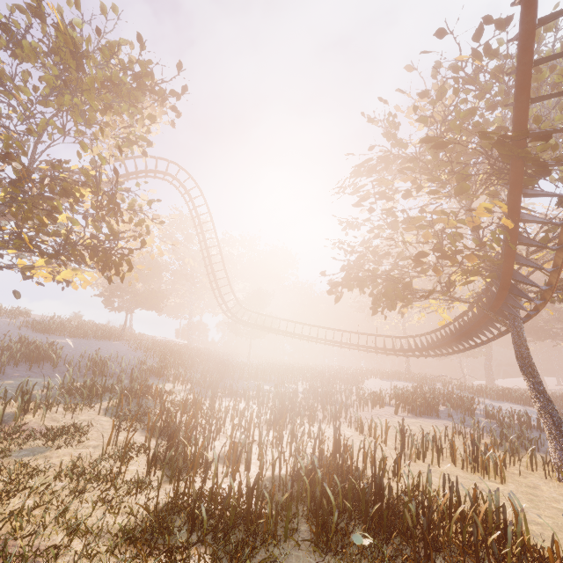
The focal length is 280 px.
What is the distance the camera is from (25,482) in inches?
265

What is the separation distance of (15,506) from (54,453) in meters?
2.84

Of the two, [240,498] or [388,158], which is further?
[388,158]

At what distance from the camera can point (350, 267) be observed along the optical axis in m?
15.4

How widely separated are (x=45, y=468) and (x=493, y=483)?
14.2 m

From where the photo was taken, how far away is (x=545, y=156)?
14.2 meters

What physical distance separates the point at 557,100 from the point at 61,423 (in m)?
24.3

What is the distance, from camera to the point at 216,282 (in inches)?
1185

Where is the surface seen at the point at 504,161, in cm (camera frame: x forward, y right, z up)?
(909, 720, 388)

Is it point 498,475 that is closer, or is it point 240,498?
point 240,498

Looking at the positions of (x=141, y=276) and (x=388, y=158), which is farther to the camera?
(x=141, y=276)

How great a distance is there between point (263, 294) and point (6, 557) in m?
40.5

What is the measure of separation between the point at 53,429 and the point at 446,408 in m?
25.4

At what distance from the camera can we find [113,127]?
38.7 feet

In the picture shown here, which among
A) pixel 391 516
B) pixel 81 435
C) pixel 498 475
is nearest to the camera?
pixel 391 516

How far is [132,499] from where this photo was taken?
6.48 metres

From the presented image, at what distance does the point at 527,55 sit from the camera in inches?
299

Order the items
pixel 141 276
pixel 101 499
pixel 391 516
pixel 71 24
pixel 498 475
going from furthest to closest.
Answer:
1. pixel 141 276
2. pixel 71 24
3. pixel 498 475
4. pixel 391 516
5. pixel 101 499

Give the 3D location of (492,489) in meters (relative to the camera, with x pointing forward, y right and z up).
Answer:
(9.35, 7.00, -6.91)

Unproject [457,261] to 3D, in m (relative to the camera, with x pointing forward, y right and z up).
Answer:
(10.30, 6.46, 0.72)

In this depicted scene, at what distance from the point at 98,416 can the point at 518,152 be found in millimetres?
18040

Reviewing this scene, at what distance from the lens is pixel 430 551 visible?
5.70 m

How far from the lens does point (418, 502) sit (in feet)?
24.2
